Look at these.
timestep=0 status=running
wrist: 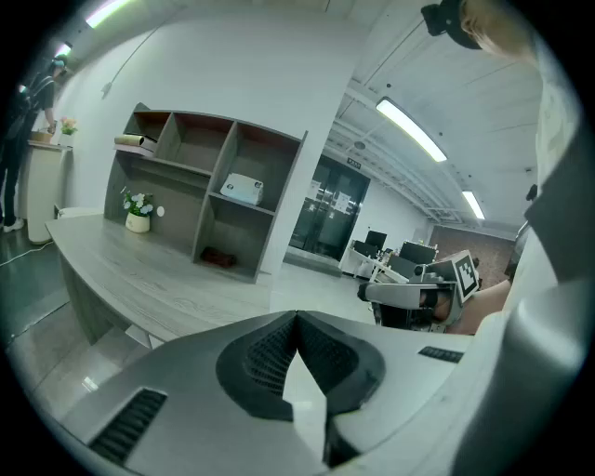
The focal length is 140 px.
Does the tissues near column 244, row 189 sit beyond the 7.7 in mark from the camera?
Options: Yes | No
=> Yes
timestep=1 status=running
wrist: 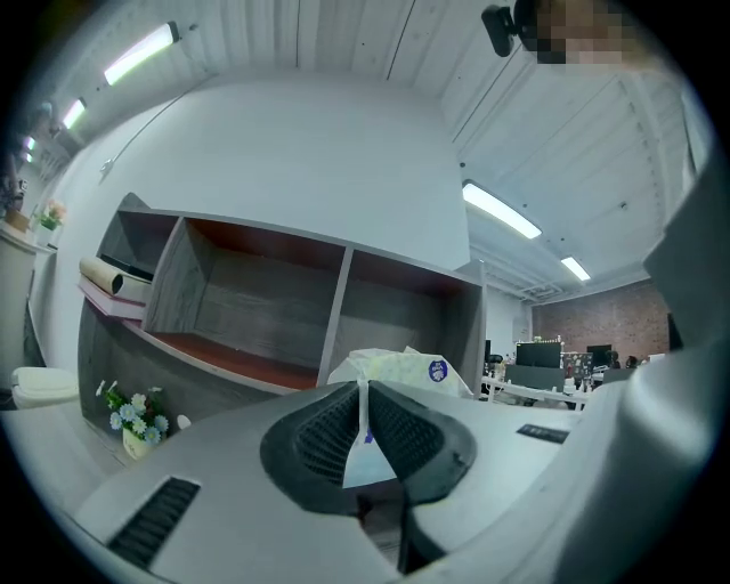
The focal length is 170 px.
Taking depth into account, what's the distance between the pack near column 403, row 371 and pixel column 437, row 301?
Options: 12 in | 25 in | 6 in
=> 12 in
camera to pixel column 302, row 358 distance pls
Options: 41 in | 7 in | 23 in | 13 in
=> 13 in
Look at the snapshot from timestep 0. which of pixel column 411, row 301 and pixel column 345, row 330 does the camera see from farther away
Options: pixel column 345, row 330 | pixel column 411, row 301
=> pixel column 411, row 301
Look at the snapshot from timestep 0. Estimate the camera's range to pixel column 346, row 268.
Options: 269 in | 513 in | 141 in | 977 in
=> 141 in
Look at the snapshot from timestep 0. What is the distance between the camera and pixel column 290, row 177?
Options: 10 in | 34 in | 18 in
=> 18 in
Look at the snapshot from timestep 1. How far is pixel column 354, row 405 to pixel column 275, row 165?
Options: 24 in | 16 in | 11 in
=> 24 in
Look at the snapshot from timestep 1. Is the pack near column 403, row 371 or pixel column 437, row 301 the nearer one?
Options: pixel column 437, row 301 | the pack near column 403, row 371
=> the pack near column 403, row 371
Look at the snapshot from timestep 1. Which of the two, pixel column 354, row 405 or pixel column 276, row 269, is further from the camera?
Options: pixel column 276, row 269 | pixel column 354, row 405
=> pixel column 276, row 269
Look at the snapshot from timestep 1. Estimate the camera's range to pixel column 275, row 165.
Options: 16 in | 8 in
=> 16 in
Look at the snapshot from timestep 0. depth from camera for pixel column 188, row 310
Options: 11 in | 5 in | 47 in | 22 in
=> 11 in
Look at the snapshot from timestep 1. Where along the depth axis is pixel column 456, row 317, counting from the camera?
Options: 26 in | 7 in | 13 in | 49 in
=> 13 in
